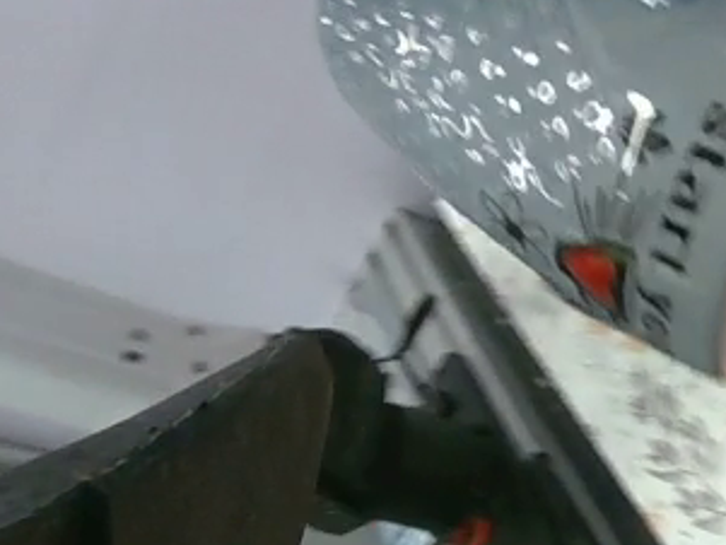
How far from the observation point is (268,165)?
832 millimetres

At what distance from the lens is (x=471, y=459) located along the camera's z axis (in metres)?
0.577

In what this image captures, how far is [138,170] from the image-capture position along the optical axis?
0.818 m

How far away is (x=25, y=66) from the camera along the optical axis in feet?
2.534

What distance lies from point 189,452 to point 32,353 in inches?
15.55

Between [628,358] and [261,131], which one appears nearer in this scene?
[628,358]

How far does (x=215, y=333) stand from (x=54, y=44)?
0.325 metres

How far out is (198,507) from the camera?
112mm

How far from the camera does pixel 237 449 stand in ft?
0.401

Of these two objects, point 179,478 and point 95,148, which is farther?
point 95,148

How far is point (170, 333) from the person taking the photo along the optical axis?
0.517 meters

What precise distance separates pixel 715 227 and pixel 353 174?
725mm

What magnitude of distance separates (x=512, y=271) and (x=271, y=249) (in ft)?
0.866

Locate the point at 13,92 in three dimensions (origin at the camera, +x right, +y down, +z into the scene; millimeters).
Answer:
(-229, -123, 779)

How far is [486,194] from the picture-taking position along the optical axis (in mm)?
160

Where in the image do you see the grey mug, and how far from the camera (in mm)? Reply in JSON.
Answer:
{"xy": [618, 119], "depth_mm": 136}

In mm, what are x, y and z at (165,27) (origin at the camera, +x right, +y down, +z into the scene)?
(-132, -171, 774)
